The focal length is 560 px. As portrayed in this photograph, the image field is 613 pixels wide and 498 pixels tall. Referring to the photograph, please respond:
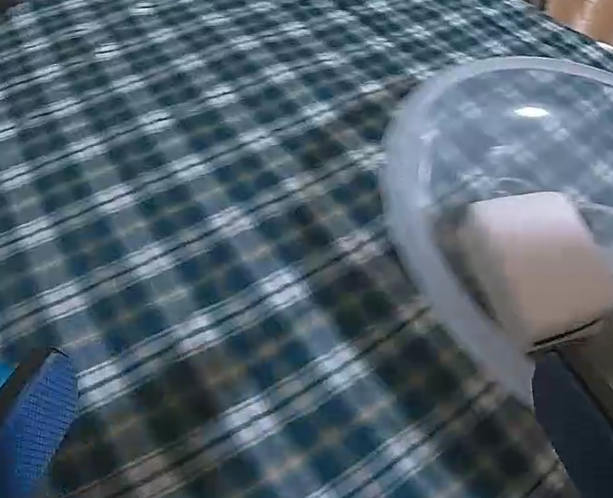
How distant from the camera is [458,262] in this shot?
0.723 feet

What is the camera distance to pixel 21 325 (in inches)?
7.57

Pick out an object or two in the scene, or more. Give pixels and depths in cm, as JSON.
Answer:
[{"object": "bowl", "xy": [397, 177], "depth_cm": 21.1}, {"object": "white block", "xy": [538, 268], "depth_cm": 19.5}]

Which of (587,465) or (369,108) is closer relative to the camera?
(587,465)

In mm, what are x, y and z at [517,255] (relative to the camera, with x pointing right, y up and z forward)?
(78, -4, 197)

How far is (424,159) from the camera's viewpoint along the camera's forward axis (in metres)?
0.221

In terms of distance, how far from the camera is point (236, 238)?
0.229m

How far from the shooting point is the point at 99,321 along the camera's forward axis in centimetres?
19.8

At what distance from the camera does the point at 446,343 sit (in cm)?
20.6

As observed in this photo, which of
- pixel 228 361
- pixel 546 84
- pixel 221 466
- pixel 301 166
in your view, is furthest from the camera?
pixel 546 84

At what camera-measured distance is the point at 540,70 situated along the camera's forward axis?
0.279 m

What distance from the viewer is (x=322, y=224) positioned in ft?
0.778

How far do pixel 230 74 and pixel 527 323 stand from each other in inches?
8.14

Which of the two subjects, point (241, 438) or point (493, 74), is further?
point (493, 74)

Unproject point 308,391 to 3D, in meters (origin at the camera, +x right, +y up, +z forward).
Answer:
(0.001, -0.050, 0.190)

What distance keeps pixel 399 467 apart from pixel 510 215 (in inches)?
4.11

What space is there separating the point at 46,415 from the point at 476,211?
0.553 feet

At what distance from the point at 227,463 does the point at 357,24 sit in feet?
0.940
